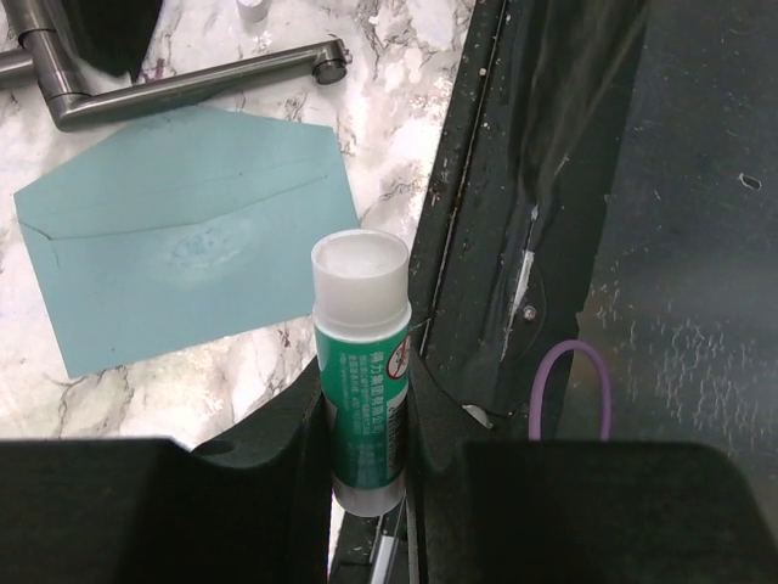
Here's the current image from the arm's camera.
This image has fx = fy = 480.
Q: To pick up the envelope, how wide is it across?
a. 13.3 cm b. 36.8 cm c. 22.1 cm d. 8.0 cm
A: c. 22.1 cm
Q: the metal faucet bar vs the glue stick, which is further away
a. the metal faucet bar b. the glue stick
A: a. the metal faucet bar
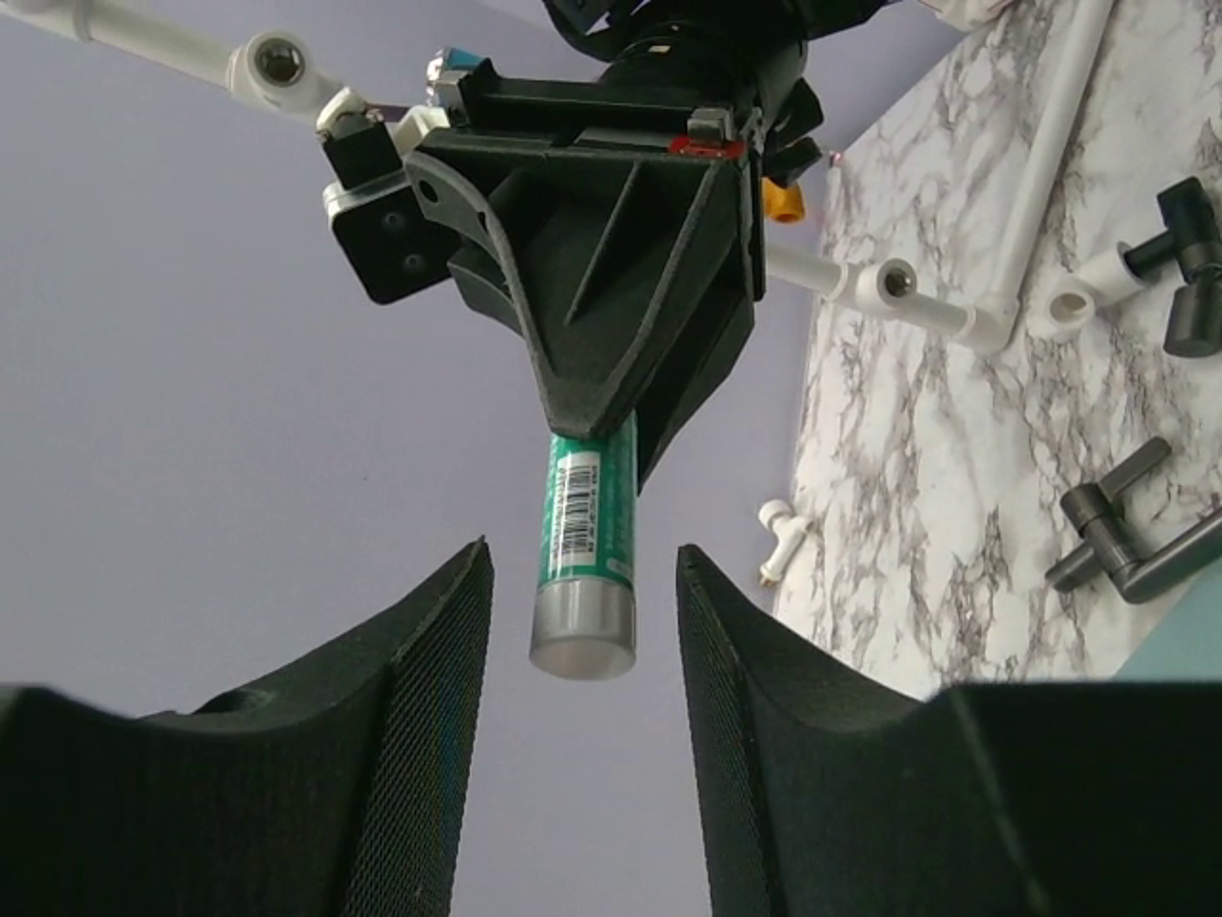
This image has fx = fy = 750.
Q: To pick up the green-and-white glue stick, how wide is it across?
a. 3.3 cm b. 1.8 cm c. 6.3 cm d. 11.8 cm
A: b. 1.8 cm
